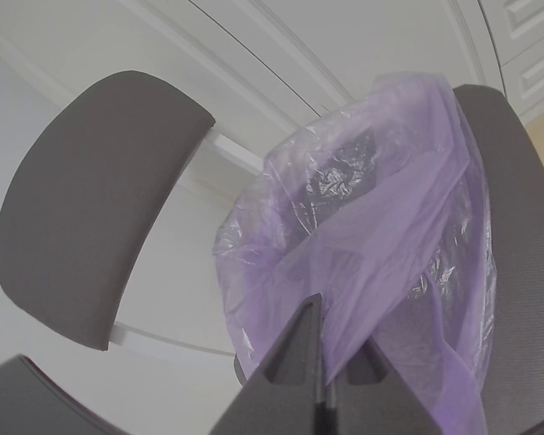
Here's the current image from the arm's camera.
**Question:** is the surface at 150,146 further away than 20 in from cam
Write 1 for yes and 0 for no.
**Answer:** 0

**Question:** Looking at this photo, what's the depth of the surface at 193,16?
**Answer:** 11.1 in

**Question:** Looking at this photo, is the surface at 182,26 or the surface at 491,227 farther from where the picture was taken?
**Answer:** the surface at 182,26

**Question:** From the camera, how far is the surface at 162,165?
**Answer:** 12.0 in

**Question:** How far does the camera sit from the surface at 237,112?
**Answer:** 16.9 in

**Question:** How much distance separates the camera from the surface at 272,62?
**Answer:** 13.4 in

